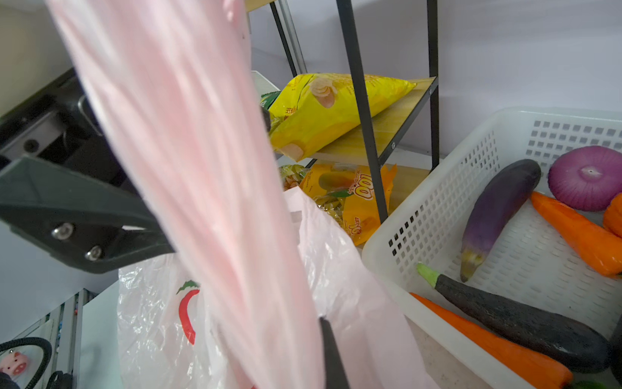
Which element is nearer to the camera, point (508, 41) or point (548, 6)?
point (548, 6)

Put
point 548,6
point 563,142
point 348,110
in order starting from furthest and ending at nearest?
point 563,142 > point 548,6 > point 348,110

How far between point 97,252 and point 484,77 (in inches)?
20.57

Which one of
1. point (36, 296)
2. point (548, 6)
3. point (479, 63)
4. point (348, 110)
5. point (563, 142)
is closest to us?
point (348, 110)

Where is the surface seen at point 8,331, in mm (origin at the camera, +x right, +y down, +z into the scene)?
(-635, 268, 539)

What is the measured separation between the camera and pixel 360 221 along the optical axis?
0.382 m

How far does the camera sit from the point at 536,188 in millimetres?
366

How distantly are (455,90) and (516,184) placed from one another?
0.197 m

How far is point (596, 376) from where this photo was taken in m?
0.221

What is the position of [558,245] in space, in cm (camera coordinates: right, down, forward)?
(30.4, 5.8, 31.6)

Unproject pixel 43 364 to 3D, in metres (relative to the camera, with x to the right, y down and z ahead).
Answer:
(-0.438, 0.260, 0.422)

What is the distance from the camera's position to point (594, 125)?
12.55 inches

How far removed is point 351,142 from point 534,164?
0.894 ft

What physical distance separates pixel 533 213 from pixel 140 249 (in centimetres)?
45.1

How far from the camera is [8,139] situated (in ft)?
0.353

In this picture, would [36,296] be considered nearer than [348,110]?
No

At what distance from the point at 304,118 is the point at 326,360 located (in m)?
0.223

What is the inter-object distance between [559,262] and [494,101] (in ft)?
0.817

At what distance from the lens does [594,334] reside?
22.2cm

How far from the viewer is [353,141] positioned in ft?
1.045

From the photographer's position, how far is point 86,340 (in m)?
0.475

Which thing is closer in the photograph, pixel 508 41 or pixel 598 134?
pixel 598 134

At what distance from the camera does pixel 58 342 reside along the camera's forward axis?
0.493 metres
